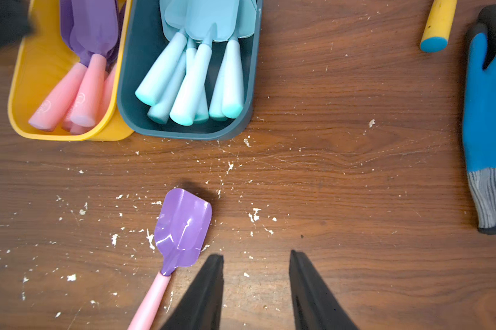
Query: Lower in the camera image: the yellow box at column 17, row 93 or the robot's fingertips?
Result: The robot's fingertips.
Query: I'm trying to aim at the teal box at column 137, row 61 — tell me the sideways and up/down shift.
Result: 14.4 centimetres to the left, then 6.6 centimetres up.
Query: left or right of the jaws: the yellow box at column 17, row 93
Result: Left.
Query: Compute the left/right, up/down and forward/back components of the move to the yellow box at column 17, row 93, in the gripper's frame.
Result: 31.6 centimetres to the left, then 2.9 centimetres up, then 21.1 centimetres forward.
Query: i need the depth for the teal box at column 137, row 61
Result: 25.5 centimetres.
